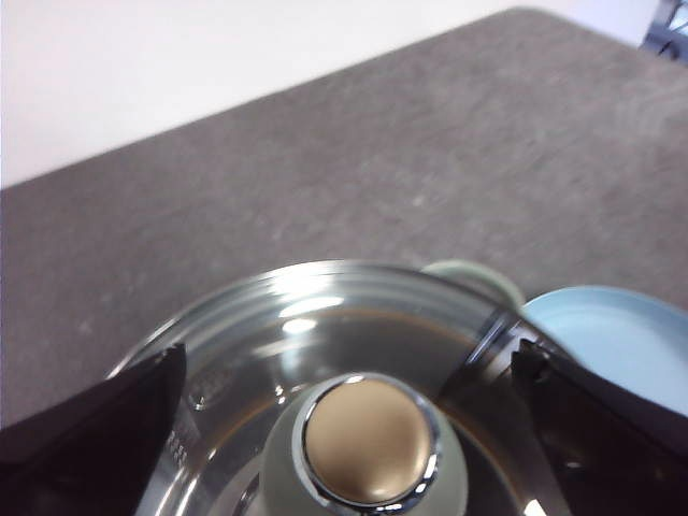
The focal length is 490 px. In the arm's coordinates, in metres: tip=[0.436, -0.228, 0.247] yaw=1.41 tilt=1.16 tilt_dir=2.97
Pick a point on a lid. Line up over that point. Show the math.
Lid: pixel (297, 327)
Spot straight below the gripper: (352, 424)
Error right in the picture ≈ -0.029 m
Error up in the picture ≈ 0.086 m
Picture right, in the arm's axes = (cos(yaw), sin(yaw)) = (cos(1.41), sin(1.41)) = (0.160, 0.987)
Picture up, in the arm's axes = (-sin(yaw), cos(yaw)) = (-0.987, 0.160)
Move = error right × picture right + error up × picture up = -0.029 × (0.160, 0.987) + 0.086 × (-0.987, 0.160) = (-0.090, -0.015) m
Goal = tip + move = (0.436, -0.228) + (-0.090, -0.015) = (0.346, -0.243) m
Length of the move = √((-0.090)² + (-0.015)²) = 0.091 m
Lined up before moving (within 0.02 m)? 0.091 ≥ 0.02, so no
